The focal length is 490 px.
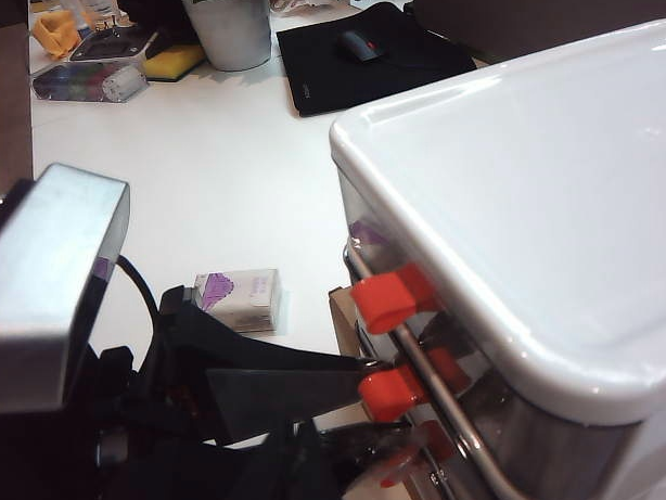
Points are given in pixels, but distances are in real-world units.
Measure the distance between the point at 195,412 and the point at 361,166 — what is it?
0.114m

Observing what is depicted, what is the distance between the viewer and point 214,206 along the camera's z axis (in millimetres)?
594

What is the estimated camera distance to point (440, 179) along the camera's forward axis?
14.0cm

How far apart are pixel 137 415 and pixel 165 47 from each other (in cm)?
96.5

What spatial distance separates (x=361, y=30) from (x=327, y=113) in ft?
0.879

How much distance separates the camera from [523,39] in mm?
709

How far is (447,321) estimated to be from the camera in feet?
0.429

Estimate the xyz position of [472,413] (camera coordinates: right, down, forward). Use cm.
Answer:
(3.8, 4.5, 13.4)

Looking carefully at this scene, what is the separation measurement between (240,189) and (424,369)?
49.9 cm

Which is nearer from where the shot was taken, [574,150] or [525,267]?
[525,267]

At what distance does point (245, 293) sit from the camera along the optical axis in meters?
0.426

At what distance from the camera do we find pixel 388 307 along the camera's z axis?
14.0 cm

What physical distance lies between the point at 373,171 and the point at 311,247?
0.362m

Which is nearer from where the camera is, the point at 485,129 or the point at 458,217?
the point at 458,217

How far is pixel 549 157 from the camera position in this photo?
5.71 inches

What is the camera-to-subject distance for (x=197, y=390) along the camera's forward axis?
7.29 inches

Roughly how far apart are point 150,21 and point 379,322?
3.509 ft

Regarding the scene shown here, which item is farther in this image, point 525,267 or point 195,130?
point 195,130

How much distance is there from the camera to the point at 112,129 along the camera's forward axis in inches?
31.59

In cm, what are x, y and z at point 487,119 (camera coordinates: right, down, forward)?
(5.1, -4.3, 16.3)

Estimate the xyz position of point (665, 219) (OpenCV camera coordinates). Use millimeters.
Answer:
(83, -8, 122)

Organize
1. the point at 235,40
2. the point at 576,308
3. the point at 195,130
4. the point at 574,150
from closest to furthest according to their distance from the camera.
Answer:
the point at 576,308 < the point at 574,150 < the point at 195,130 < the point at 235,40

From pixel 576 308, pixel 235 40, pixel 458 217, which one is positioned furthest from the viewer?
pixel 235 40
